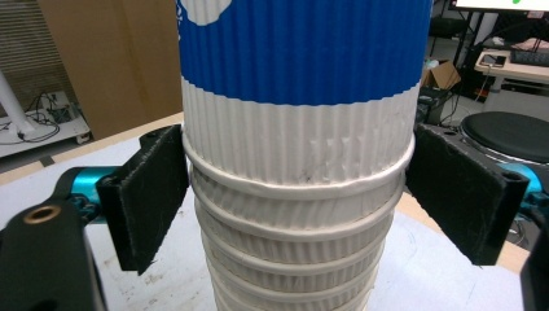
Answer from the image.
Of the white cups located at (298, 214) and the point at (78, 109), the more distant from the viewpoint is the point at (78, 109).
The camera is separated from the point at (418, 40) by 6.0 cm.
From the lens, the point at (40, 22) is about 195.5 cm away.
The point at (479, 82) has a depth from the camera of 229.9 cm.
